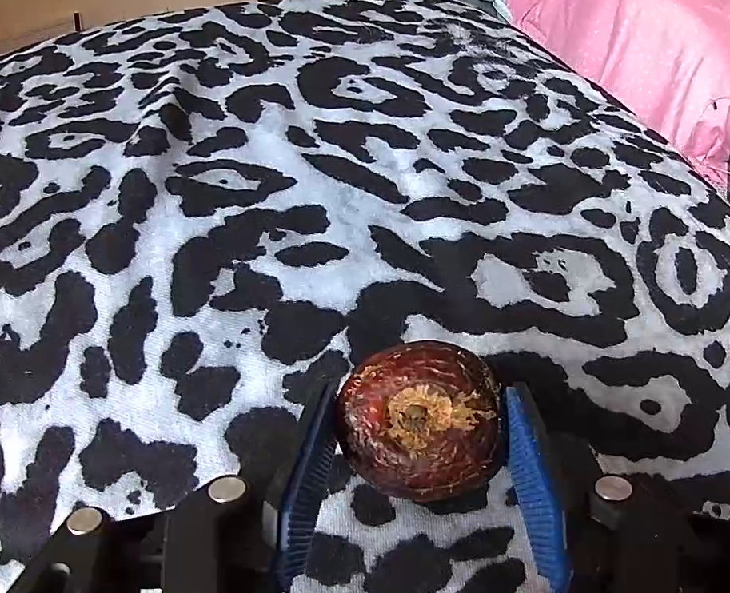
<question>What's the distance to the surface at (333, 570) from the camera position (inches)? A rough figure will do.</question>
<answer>5 inches.</answer>
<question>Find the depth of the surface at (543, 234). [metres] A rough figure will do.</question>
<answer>0.21 metres.</answer>
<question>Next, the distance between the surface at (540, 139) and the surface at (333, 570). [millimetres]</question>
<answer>233 millimetres.</answer>
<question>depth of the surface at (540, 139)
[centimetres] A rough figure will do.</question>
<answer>25 centimetres.</answer>
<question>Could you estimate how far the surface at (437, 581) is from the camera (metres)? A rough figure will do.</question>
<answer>0.12 metres.</answer>
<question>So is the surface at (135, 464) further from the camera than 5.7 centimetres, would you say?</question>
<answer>Yes.</answer>
